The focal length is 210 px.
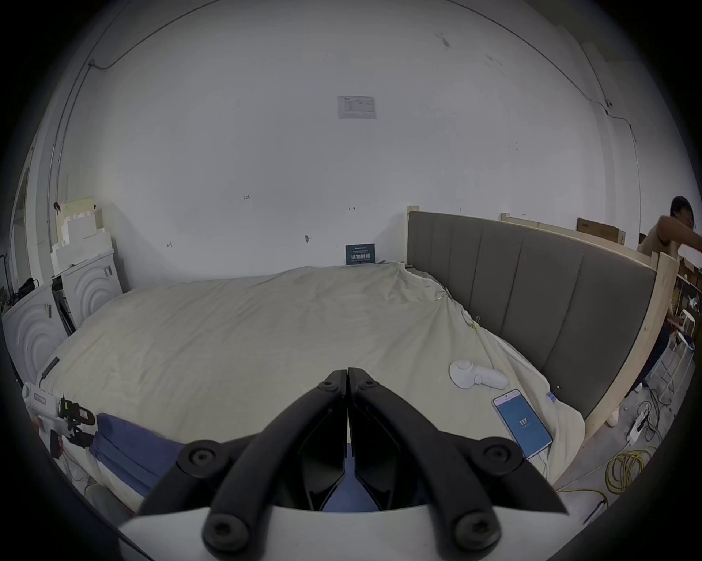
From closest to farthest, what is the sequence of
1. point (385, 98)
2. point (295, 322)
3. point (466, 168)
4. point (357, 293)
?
point (295, 322) < point (357, 293) < point (385, 98) < point (466, 168)

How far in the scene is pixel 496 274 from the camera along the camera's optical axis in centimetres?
45.5

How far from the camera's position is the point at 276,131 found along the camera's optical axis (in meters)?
0.92

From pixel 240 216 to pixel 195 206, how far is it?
33.0cm

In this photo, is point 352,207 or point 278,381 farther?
point 352,207

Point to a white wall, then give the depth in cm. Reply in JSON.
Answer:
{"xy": [266, 152], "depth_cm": 95.6}

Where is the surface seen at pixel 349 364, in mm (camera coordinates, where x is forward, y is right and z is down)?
(442, -4, 188)

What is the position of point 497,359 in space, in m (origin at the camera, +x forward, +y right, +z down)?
(0.377, 0.332, 0.178)

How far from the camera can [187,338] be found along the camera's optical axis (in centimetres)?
51.2

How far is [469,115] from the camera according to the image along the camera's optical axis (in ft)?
3.20

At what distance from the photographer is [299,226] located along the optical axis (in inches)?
44.34

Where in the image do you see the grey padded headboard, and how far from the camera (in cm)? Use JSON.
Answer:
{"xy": [531, 295], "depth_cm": 34.0}

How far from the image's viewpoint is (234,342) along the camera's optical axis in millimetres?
519

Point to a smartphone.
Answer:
[521, 423]

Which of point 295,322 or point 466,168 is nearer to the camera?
point 295,322

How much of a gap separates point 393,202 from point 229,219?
3.177 ft

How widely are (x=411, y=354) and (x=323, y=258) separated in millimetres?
872

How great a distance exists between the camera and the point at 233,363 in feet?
1.44

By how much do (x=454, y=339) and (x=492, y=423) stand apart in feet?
0.79

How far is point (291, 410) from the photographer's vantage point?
0.07m
